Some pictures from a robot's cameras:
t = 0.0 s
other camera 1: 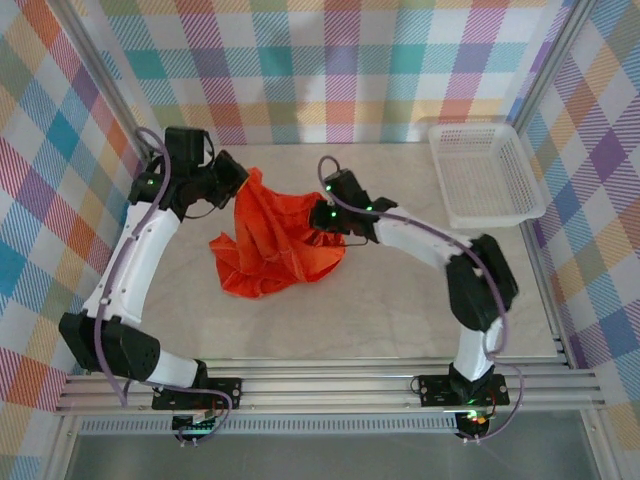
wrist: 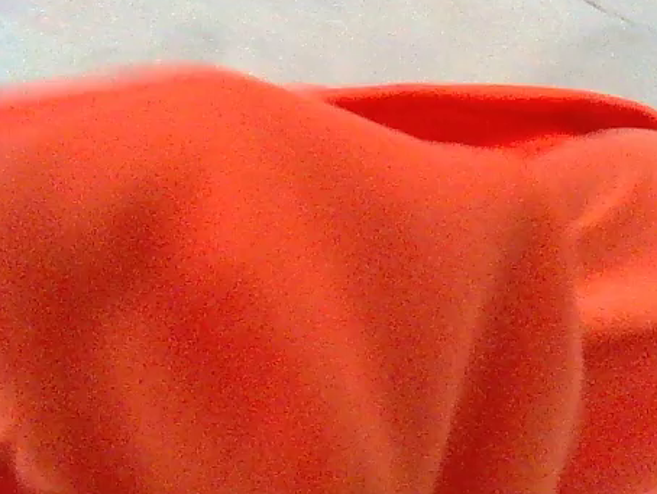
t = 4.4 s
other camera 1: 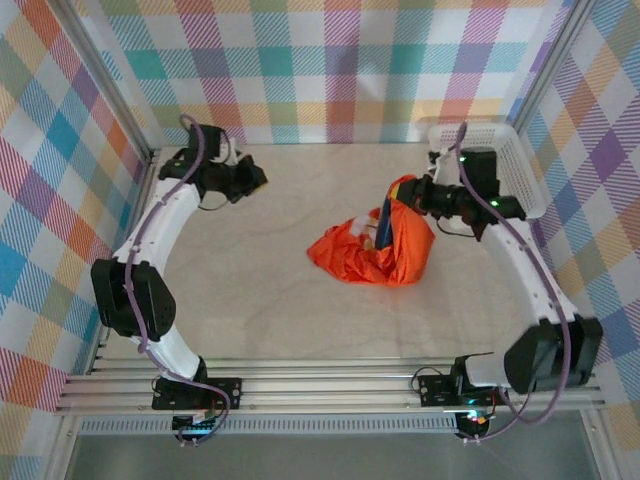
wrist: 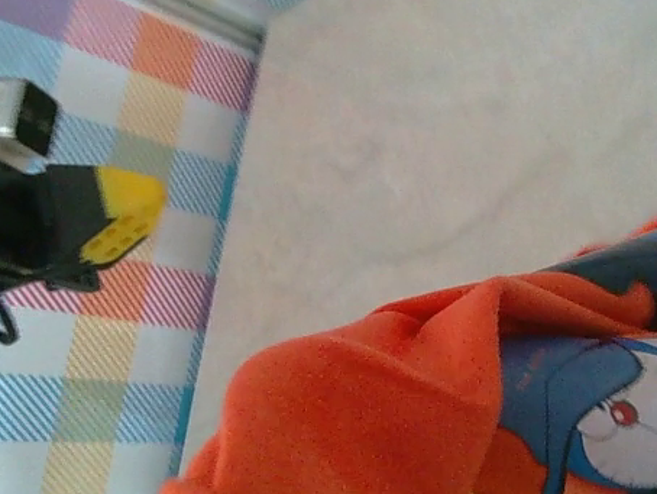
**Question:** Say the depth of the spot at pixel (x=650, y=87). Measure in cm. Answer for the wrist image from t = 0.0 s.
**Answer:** Looks like 19.1 centimeters.

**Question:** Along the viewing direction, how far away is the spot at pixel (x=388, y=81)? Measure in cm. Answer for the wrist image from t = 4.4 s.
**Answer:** Approximately 58.0 centimeters.

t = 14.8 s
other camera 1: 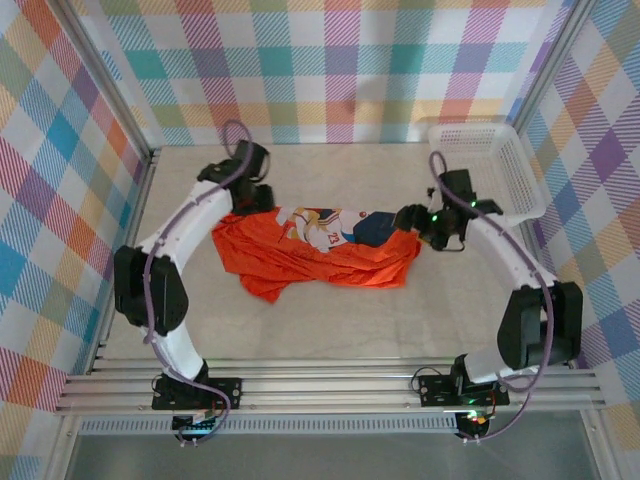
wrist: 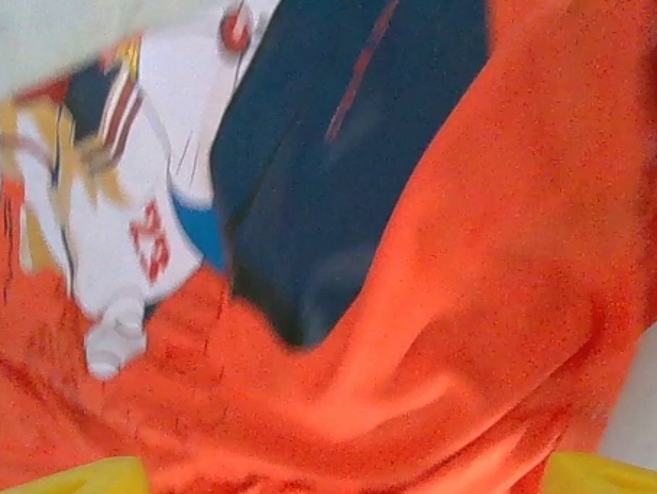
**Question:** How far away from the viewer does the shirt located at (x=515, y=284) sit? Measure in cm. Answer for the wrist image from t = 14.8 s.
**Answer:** 17.1 centimeters.

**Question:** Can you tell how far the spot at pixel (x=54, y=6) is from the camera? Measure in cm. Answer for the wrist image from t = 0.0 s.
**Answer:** About 43.0 centimeters.

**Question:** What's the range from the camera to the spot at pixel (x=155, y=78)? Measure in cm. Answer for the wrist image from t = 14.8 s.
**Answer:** 28.8 centimeters, roughly.

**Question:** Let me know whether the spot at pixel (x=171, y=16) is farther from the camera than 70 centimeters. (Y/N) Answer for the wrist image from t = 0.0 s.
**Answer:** N

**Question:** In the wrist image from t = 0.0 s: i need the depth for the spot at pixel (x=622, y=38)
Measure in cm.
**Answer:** About 19.8 centimeters.

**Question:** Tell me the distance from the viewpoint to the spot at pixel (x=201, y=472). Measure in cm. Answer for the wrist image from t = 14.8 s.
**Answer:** Looks like 26.2 centimeters.

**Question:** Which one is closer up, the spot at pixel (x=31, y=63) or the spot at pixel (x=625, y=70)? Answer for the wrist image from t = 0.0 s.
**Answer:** Pretty sure it's the spot at pixel (x=625, y=70).

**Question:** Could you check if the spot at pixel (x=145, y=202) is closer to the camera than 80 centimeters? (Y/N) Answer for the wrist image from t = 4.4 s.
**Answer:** Y

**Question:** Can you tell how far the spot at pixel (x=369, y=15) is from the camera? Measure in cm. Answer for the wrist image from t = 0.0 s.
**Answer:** About 26.1 centimeters.

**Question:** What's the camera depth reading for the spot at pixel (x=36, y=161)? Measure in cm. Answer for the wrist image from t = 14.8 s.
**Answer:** 34.9 centimeters.

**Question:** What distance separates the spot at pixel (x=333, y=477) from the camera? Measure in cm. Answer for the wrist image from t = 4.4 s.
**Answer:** The camera is 7.0 centimeters from the spot at pixel (x=333, y=477).

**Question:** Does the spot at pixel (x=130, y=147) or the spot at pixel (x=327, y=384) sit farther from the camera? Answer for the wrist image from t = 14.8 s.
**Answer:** the spot at pixel (x=130, y=147)

